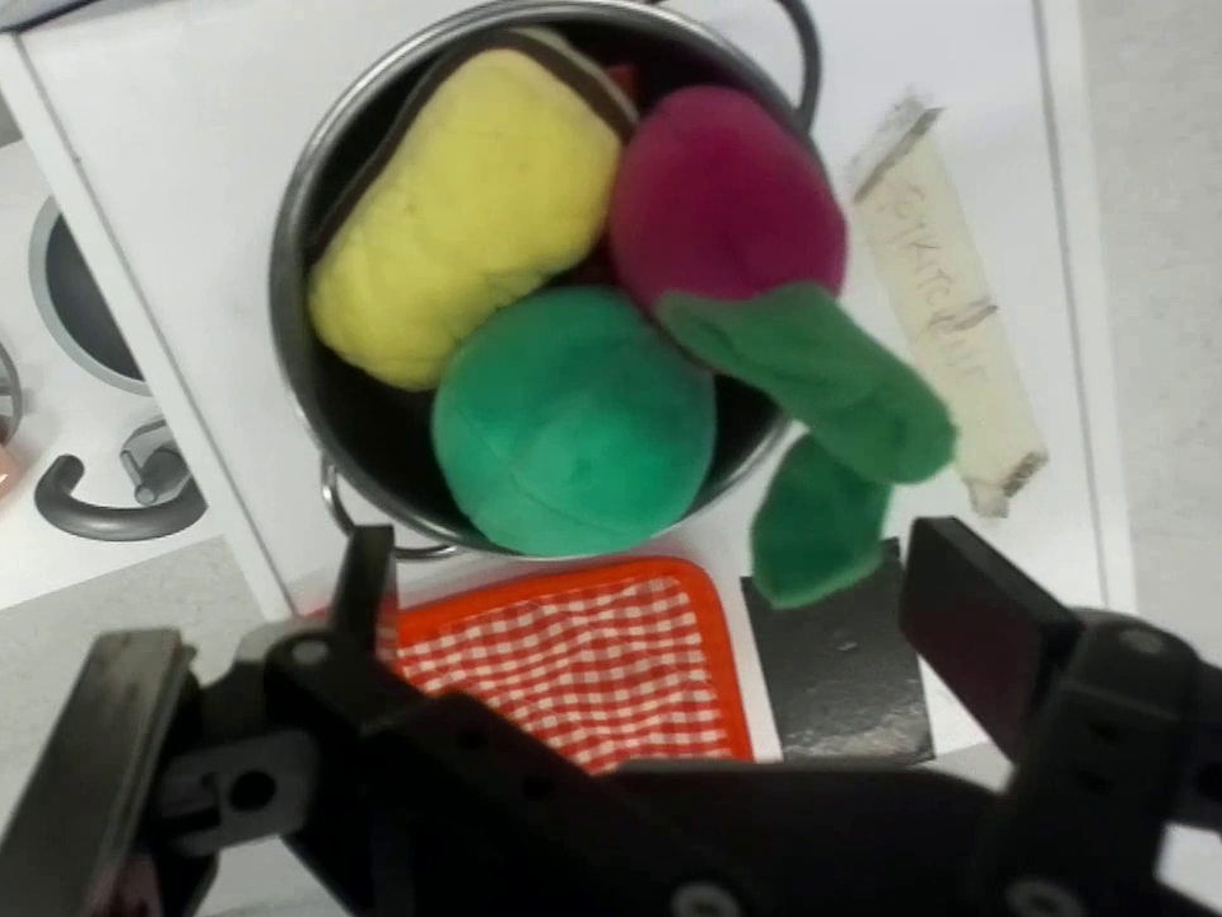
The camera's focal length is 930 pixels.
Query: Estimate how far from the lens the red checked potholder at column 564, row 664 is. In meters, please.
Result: Approximately 0.286 meters.
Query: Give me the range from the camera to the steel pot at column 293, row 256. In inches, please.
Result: 7.9 inches, roughly.
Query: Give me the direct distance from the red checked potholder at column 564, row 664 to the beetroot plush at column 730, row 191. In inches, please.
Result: It's about 6.4 inches.
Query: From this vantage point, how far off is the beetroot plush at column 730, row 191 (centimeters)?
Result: Somewhere near 16.9 centimeters.
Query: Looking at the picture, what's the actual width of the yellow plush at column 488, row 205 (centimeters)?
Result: roughly 4.1 centimeters
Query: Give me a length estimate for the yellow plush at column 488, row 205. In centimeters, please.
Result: It's about 7.8 centimeters long.
